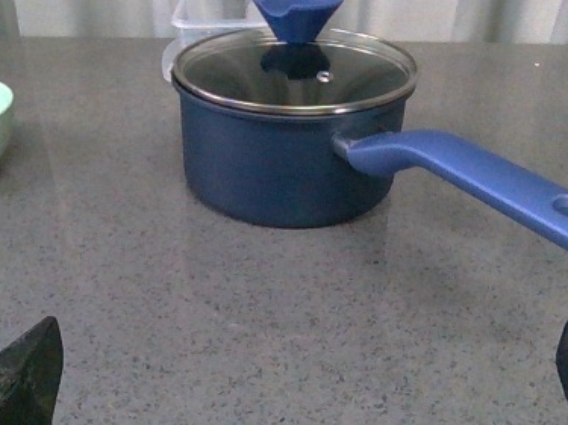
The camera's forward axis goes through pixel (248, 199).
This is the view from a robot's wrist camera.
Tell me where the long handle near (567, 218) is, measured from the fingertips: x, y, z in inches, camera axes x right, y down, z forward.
(4.7, -0.6, 5.4)
